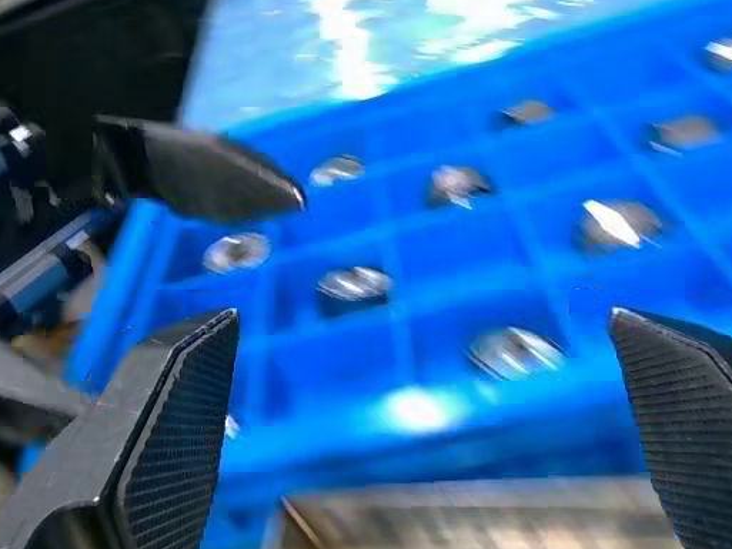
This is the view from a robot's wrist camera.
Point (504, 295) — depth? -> 20.5 cm
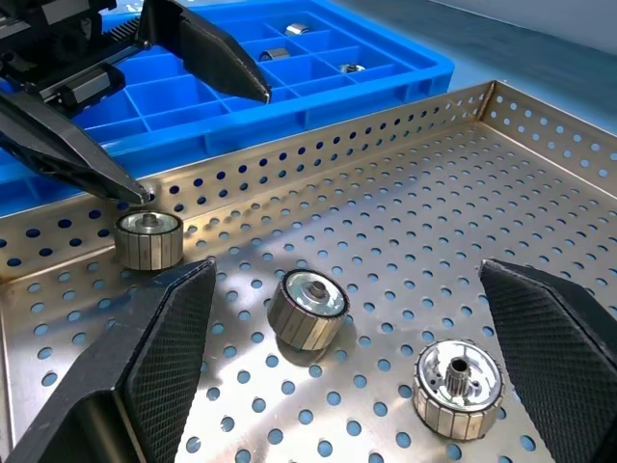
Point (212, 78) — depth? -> 18.9 cm
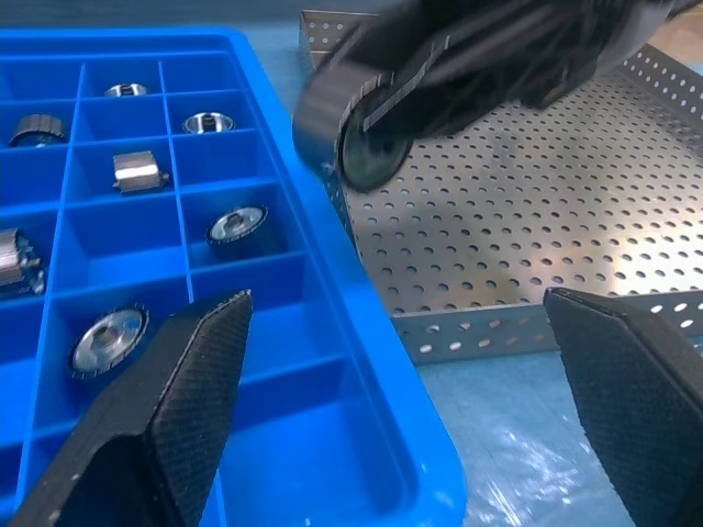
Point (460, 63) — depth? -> 10.8 cm
